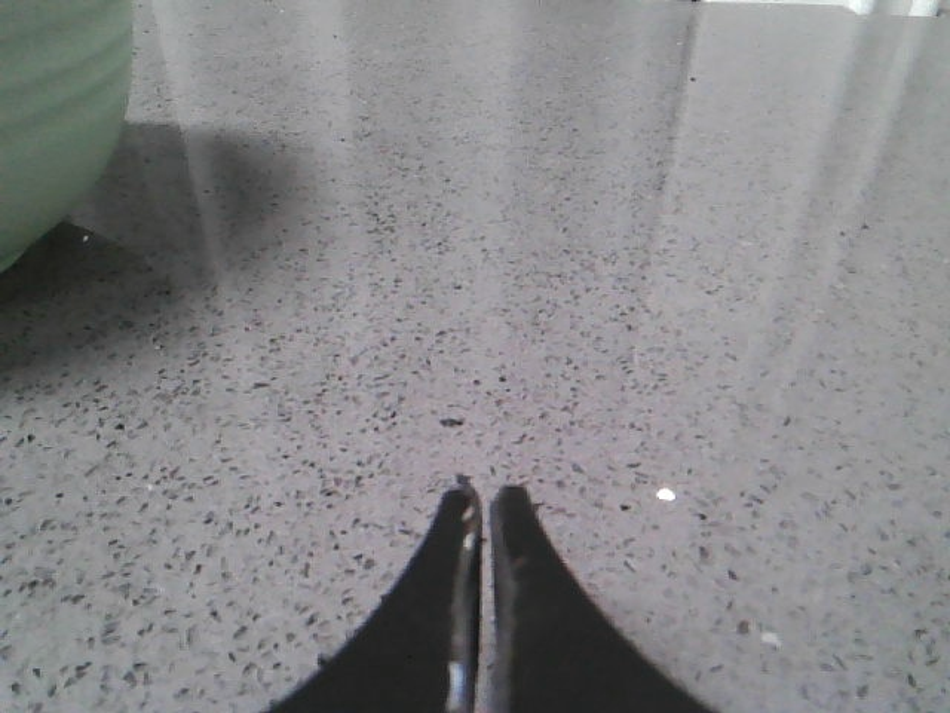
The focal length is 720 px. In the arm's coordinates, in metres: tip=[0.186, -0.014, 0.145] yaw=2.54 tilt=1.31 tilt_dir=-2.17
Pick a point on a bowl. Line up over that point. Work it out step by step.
Bowl: at (52, 104)
Going straight down, the gripper lands at: (486, 664)
Offset right in the image ~ -0.109 m
Offset up in the image ~ 0.114 m
Image right, in the arm's axes = (cos(yaw), sin(yaw)) = (cos(2.54), sin(2.54)) = (-0.824, 0.566)
Image up, in the arm's axes = (-sin(yaw), cos(yaw)) = (-0.566, -0.824)
Move = offset right * image right + offset up * image up = -0.109 * (-0.824, 0.566) + 0.114 * (-0.566, -0.824) = (0.025, -0.156) m
Target = tip + move = (0.186, -0.014) + (0.025, -0.156) = (0.211, -0.170) m
Distance to move = sqrt(0.025**2 + (-0.156)**2) = 0.158 m
Lined up before moving (within 0.02 m)? 0.158 >= 0.02, so no
